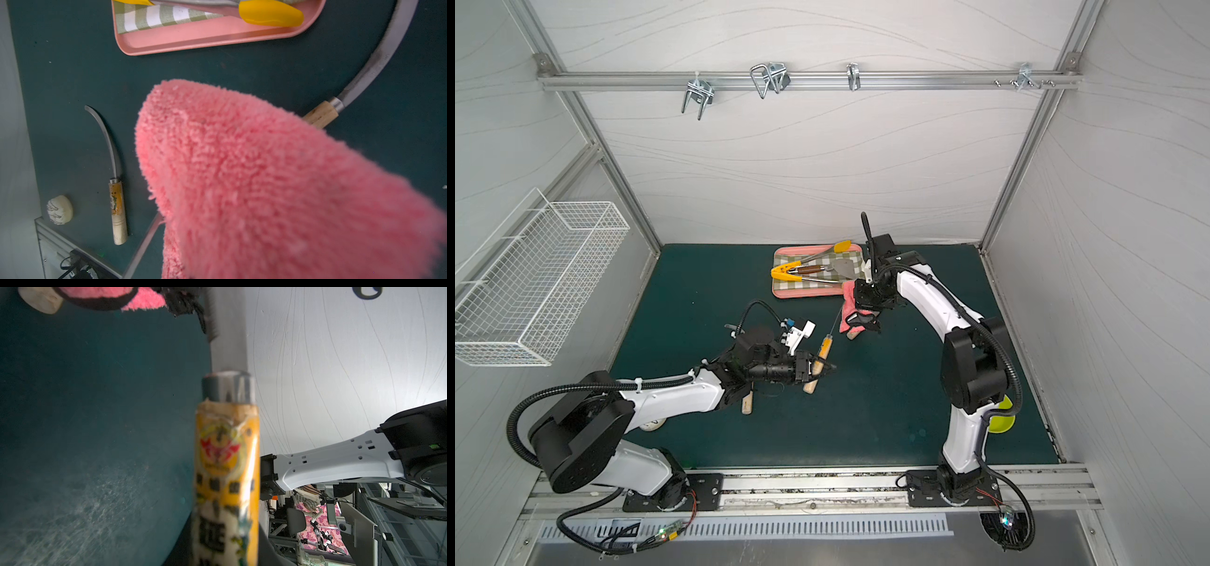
[INFO] excess range of pixel [259, 298] relative to pixel [110, 428]: 0.303 m.
[INFO] excess range of pixel [304, 340] relative to pixel [114, 498]: 0.321 m.
[INFO] excess range of pixel [380, 352] relative to pixel [46, 544]: 0.327 m.
[INFO] viewer distance to pixel [279, 298]: 0.466 m.
[INFO] pixel [110, 428]–pixel [259, 298] distance: 0.533 m.
[INFO] pixel [114, 498] distance from pixel [46, 544]: 0.054 m.
[INFO] pixel [304, 340] / pixel [279, 298] distance: 0.140 m.
